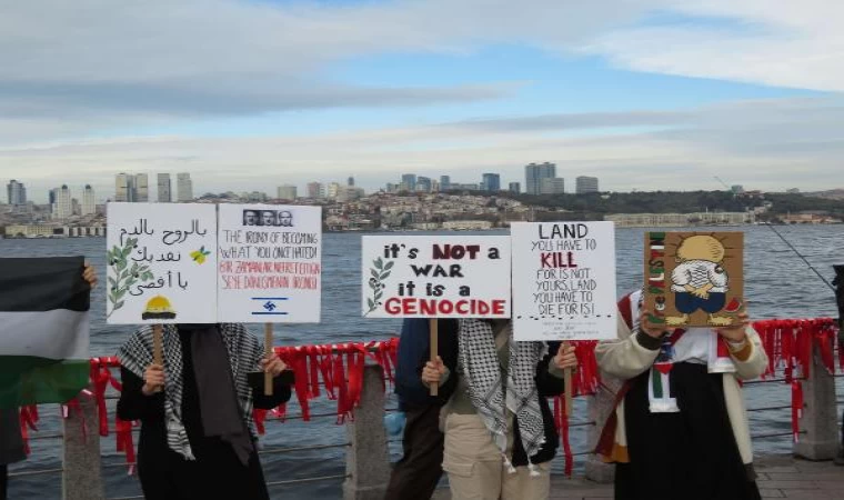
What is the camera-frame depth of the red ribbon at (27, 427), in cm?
772.7
